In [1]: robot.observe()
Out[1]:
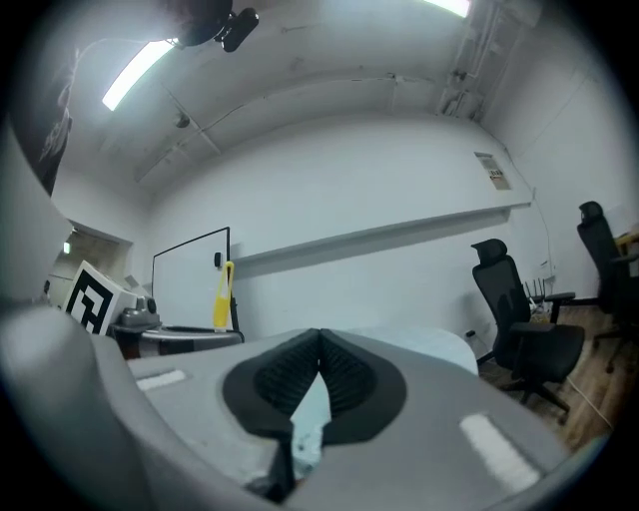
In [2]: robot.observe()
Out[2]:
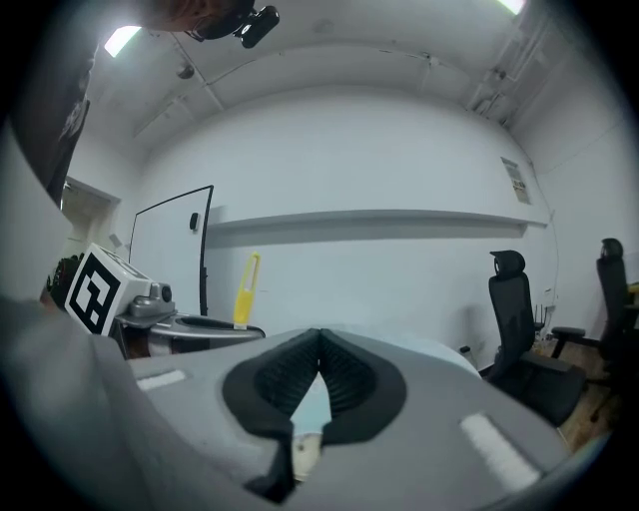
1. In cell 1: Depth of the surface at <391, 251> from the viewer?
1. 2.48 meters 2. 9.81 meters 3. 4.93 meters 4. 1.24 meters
4
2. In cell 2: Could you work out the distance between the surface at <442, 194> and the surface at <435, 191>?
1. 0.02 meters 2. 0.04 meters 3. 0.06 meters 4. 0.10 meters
3
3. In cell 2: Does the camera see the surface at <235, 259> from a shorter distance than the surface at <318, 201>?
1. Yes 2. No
2
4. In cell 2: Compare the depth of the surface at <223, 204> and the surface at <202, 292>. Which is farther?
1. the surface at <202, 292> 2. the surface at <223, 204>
2
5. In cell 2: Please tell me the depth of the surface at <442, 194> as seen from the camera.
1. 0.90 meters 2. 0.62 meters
1
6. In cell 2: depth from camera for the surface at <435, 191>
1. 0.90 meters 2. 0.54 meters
1
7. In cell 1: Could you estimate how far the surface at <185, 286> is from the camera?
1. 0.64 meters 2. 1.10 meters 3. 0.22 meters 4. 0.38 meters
2
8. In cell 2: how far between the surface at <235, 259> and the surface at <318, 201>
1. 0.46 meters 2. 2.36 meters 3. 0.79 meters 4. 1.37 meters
3
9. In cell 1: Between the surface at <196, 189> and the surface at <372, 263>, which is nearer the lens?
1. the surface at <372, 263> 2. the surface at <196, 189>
1
